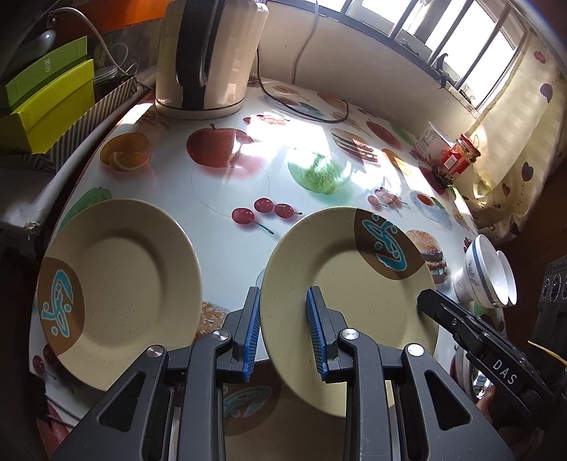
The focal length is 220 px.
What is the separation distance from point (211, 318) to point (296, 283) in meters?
0.070

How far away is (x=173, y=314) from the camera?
0.126 m

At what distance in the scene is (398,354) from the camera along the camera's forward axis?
0.065m

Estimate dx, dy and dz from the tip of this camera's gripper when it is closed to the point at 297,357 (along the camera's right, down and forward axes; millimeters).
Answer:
(9, 31, -24)

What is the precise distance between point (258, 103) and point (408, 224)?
30.5cm

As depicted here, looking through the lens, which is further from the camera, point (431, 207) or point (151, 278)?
point (431, 207)

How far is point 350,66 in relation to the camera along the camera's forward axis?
1.305 ft

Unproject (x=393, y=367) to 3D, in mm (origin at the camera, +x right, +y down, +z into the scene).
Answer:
(40, 46, 60)

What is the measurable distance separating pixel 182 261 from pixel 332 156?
0.244 meters

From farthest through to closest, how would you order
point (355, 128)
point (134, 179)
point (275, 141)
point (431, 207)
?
point (355, 128), point (431, 207), point (275, 141), point (134, 179)

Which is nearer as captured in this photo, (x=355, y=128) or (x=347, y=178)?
(x=347, y=178)

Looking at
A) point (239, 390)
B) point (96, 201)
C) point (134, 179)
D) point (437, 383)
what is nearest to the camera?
point (437, 383)

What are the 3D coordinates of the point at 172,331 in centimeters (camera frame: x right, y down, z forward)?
(-7.1, 6.0, 12.0)

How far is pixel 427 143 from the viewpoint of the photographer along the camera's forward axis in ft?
1.361

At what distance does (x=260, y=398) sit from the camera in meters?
0.121

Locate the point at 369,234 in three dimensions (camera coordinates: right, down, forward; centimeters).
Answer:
(6.6, -0.3, 15.6)

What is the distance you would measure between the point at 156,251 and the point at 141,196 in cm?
6.9

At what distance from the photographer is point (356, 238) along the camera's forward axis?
154 millimetres

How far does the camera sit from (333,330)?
3.17 inches

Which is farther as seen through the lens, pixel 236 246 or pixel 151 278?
pixel 236 246

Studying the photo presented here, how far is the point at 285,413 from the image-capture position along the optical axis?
120 millimetres

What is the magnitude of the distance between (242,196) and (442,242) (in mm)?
313

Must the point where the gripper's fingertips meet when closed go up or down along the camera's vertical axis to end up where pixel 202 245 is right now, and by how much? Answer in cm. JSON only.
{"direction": "up", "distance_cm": 2.9}

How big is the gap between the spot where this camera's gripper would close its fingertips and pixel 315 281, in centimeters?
2.3

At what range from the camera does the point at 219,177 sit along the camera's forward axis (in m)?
0.210

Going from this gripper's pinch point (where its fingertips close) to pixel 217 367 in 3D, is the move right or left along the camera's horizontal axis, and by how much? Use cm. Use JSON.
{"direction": "left", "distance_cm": 2.2}

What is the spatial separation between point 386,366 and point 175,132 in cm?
29.6
